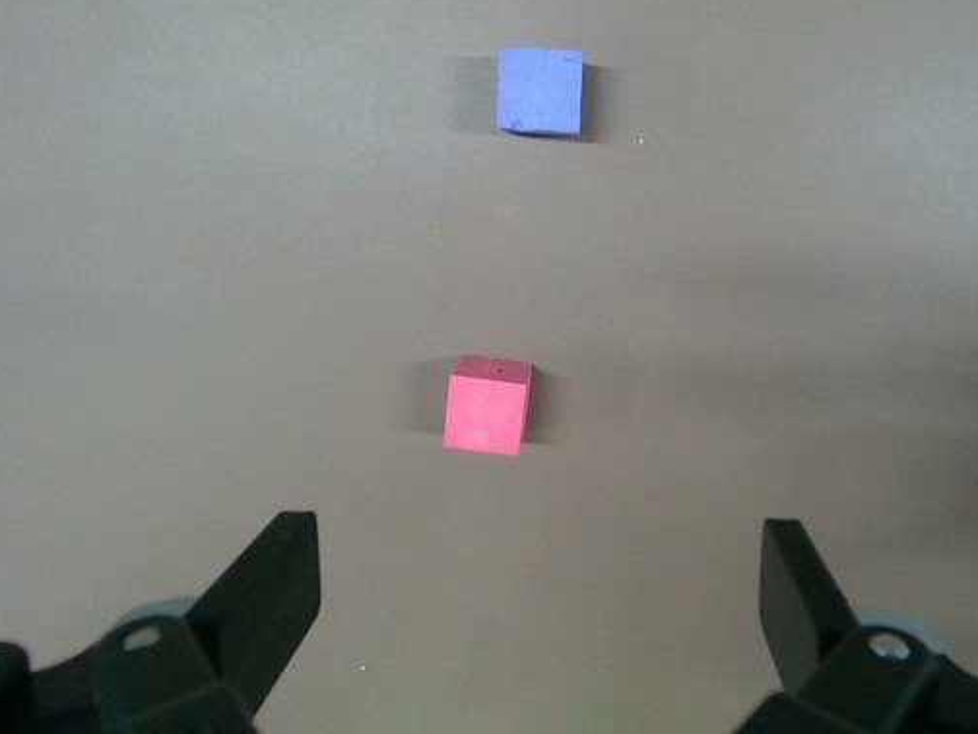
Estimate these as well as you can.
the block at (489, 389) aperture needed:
6.0 cm
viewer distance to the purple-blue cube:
54.8 cm
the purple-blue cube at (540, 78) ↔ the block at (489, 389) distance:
23.8 cm
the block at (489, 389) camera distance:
58.4 cm
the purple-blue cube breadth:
6.1 cm
